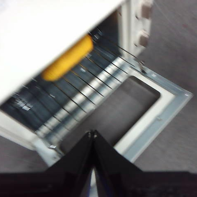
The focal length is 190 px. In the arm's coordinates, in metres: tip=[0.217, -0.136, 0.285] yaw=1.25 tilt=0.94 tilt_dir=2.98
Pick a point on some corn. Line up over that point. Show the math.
Corn: at (68, 58)
Spot straight below the gripper: (125, 191)
Offset right in the image ≈ -0.075 m
Offset up in the image ≈ 0.212 m
Image right, in the arm's axes = (cos(yaw), sin(yaw)) = (cos(1.25), sin(1.25)) = (0.315, 0.949)
Image up, in the arm's axes = (-sin(yaw), cos(yaw)) = (-0.949, 0.315)
Move = offset right × image right + offset up × image up = -0.075 × (0.315, 0.949) + 0.212 × (-0.949, 0.315) = (-0.225, -0.004) m
Goal = tip + move = (0.217, -0.136) + (-0.225, -0.004) = (-0.008, -0.140) m
Distance to move = √((-0.225)² + (-0.004)²) = 0.225 m
Lined up before moving (within 0.02 m)? 0.225 ≥ 0.02, so no
